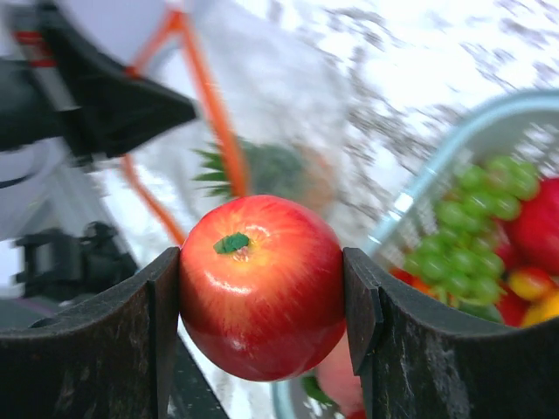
[request] Depth estimate for the point at x=403, y=177, please. Report lengths in centimetres. Round it. Just the number.
[reply] 41
[request] Would you say the point at x=329, y=310 lies more than 5.5 centimeters from where the camera is?
[reply] Yes.
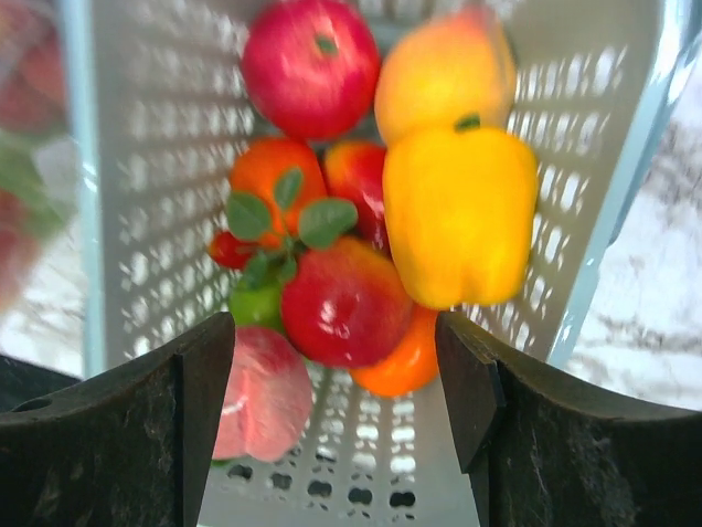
[request] Depth estimate for the point at x=242, y=260, please. Report lengths in centimetres. Round it. Just the number.
[reply] 26
[request] Would you say the point at x=635, y=175 lies more than 30 centimeters from where the camera is?
[reply] No.
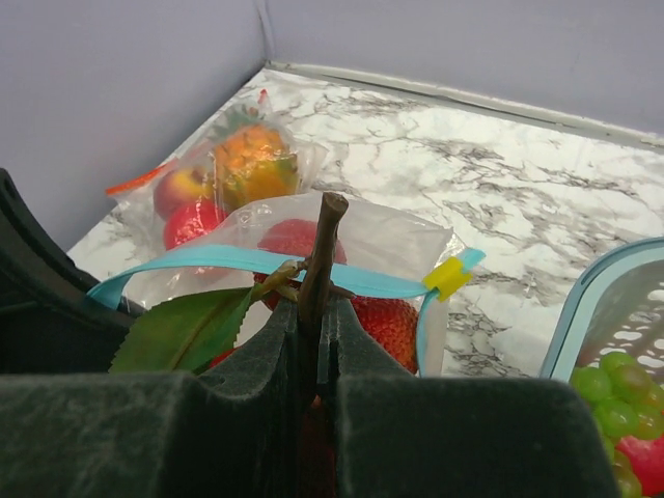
[request] Depth estimate for the point at x=534, y=356, please. Report lengths in centimetres. Round it. Just the number.
[reply] 35
[request] Would you say the point at x=617, y=212 lies more than 30 centimeters from where the camera is?
[reply] Yes.
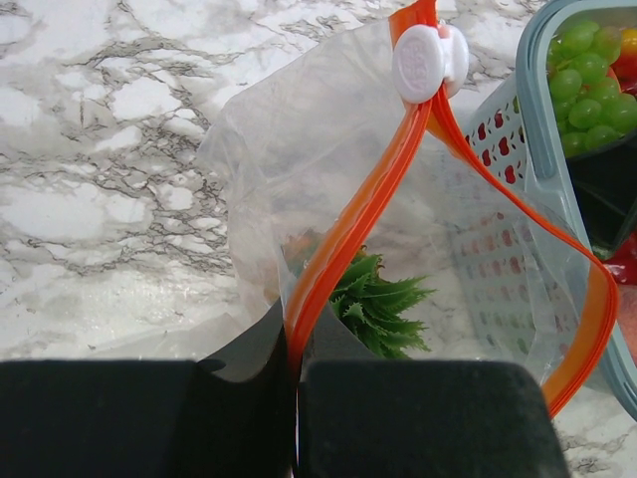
[request] Depth estimate for the point at x=452, y=332, please. Report lengths in centimetres. Round it. Just the number.
[reply] 38
[request] Would you say the point at x=328, y=273 lies more than 4 centimeters from where the camera is?
[reply] Yes.
